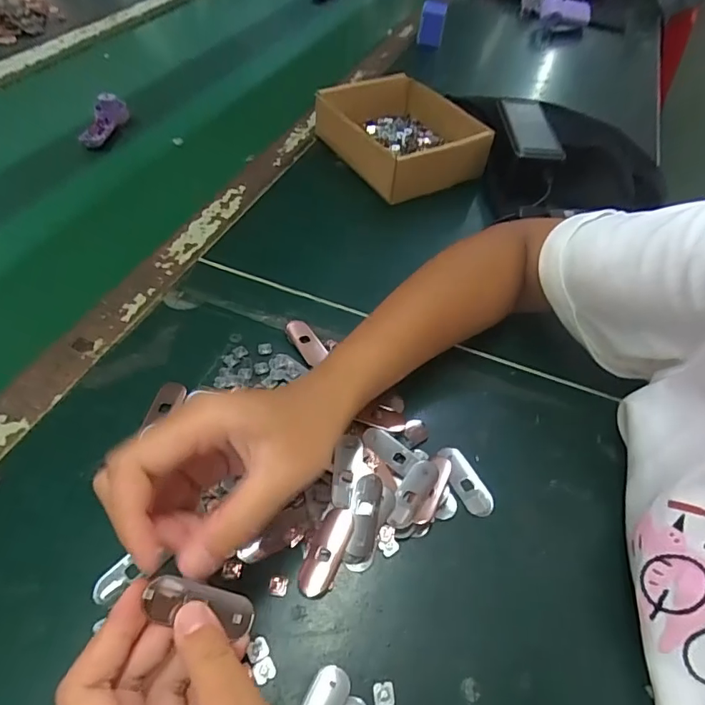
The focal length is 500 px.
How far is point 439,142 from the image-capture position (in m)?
0.604

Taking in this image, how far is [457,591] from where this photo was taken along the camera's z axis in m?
0.281

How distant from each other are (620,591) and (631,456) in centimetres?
8.2

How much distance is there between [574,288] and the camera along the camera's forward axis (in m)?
0.335

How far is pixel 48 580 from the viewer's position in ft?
0.899

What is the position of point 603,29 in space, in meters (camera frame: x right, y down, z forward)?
(0.493, -0.633, 0.972)

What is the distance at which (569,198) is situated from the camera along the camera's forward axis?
605mm

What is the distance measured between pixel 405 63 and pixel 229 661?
0.933 m

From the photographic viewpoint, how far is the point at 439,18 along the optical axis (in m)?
0.813

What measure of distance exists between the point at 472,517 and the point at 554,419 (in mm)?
104

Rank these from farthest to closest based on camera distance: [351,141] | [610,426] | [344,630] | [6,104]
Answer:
[6,104], [351,141], [610,426], [344,630]

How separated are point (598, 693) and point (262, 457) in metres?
0.210

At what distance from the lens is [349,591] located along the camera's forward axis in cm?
27.7

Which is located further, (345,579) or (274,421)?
(345,579)

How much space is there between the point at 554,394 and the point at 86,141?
565 millimetres

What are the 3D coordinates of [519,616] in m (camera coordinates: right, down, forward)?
(0.092, 0.145, 0.273)

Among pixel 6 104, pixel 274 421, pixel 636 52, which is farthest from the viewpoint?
pixel 636 52

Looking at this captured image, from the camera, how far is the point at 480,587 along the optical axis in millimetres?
283

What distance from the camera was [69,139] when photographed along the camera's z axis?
0.561m

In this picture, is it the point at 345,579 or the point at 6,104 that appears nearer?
the point at 345,579

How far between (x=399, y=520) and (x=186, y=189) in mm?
476

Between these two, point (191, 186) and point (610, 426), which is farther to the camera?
point (191, 186)

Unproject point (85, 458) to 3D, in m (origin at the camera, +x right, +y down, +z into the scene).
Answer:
(-0.172, 0.068, 0.319)
